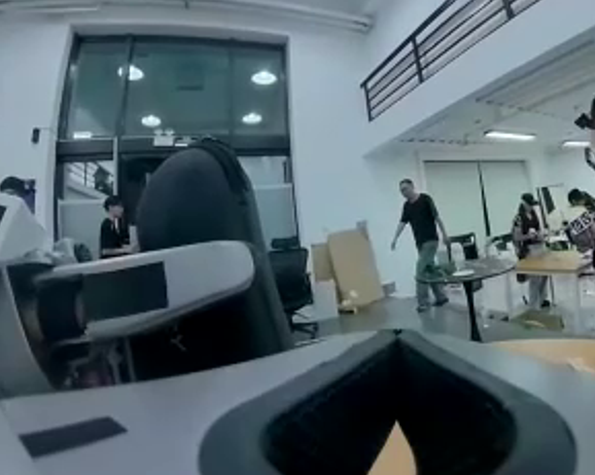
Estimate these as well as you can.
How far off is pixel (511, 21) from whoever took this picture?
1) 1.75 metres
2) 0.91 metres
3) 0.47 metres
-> 1)
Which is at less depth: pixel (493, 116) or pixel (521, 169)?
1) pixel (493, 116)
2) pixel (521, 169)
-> 1)
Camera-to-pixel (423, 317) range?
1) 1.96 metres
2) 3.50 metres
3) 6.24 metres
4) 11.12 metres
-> 2)
